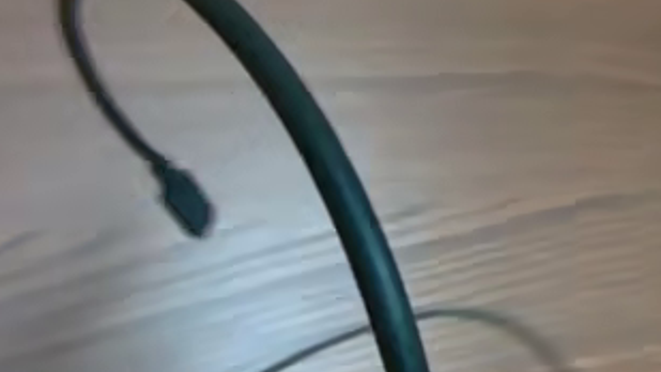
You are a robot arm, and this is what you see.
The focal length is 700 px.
Verify: the surface at x=585, y=148 has smaller depth from the camera than the hanging plug at x=189, y=212. Answer yes or no. -> No.
Along the viewing direction, how far away is the surface at x=238, y=103? Roughly is fine. -> About 0.45 m.
The surface at x=232, y=266 — depth? Roughly is fine. -> About 0.43 m.
What's the range from the camera to the surface at x=187, y=208? Roughly is fine. -> About 0.42 m.
Given the surface at x=548, y=116 and the surface at x=22, y=244, return the one farther from the camera. -> The surface at x=548, y=116.
Is the surface at x=456, y=302 less than 0.3 m away from where the picture was taken? Answer yes or no. -> No.
Compute the norm of the vector from the surface at x=22, y=244 to the hanging plug at x=189, y=212. Roughly is fine. -> About 0.09 m.
